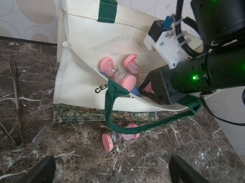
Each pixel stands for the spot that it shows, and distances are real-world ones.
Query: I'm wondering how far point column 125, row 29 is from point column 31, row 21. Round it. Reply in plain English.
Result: Straight-line distance, point column 31, row 21 to point column 125, row 29: 32 centimeters.
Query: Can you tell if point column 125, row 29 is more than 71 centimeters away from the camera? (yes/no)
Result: No.
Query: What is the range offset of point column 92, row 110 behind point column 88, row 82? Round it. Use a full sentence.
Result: Relative to the camera, point column 92, row 110 is deeper than point column 88, row 82 by 11 centimeters.
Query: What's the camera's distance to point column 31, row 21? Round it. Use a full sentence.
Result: The distance between the lens and point column 31, row 21 is 37 centimeters.
